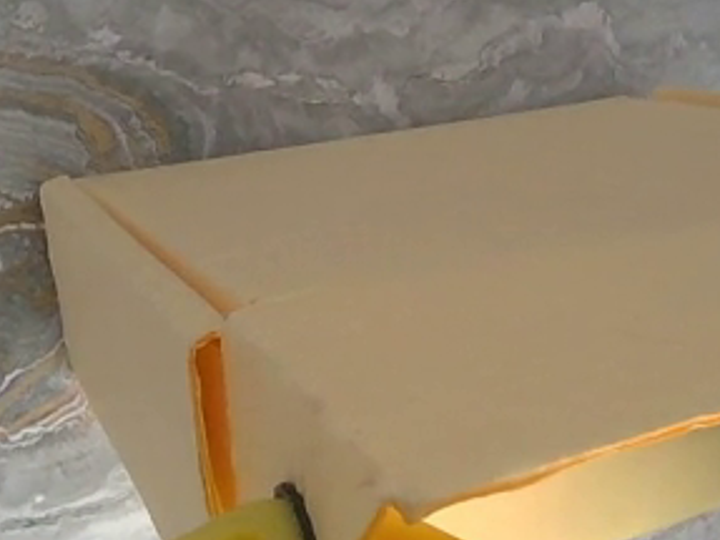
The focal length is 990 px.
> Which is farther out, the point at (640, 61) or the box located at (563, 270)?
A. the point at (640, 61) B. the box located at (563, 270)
A.
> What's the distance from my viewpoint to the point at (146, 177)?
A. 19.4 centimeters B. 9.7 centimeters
A.
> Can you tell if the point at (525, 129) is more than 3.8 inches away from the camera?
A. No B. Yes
B.
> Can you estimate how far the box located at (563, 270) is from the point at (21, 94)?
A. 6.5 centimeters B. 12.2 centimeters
B.
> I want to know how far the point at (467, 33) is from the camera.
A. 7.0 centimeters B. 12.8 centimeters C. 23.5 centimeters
C.
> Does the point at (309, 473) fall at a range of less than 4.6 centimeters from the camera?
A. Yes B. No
B.
